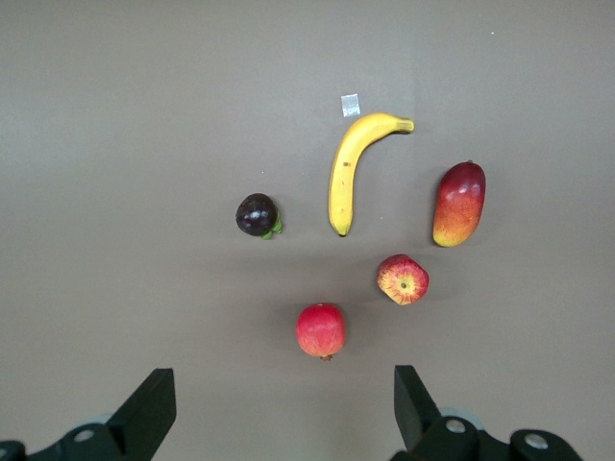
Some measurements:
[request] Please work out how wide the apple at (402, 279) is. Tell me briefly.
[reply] roughly 70 millimetres
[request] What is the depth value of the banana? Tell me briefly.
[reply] The depth is 511 millimetres.
